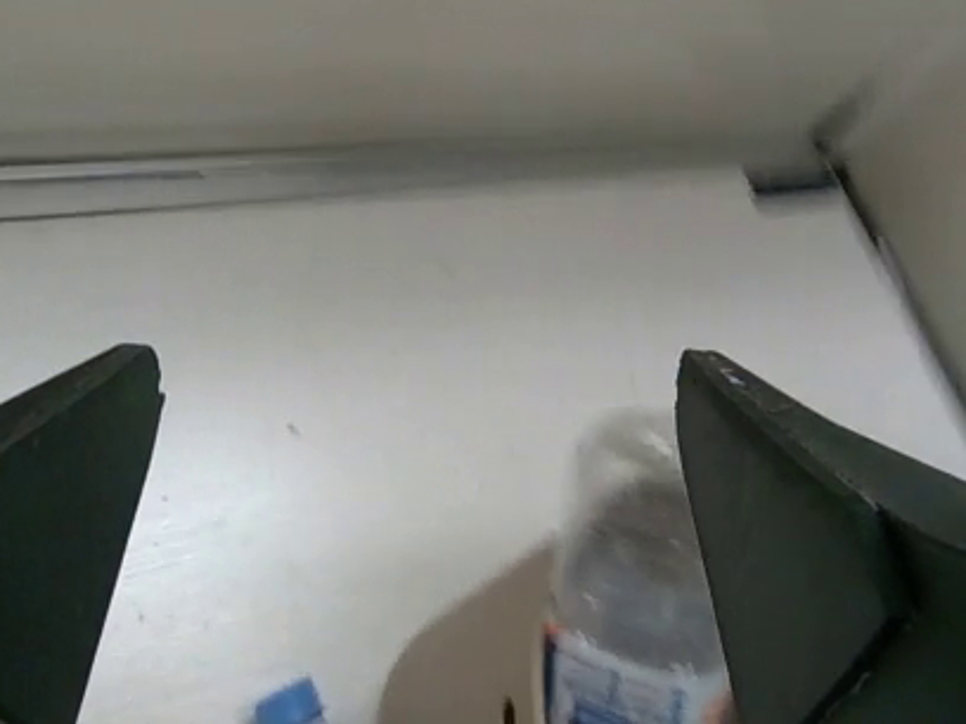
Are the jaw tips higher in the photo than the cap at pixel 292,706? yes
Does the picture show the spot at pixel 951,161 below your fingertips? no
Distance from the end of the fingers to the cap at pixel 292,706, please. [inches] about 15.4 in
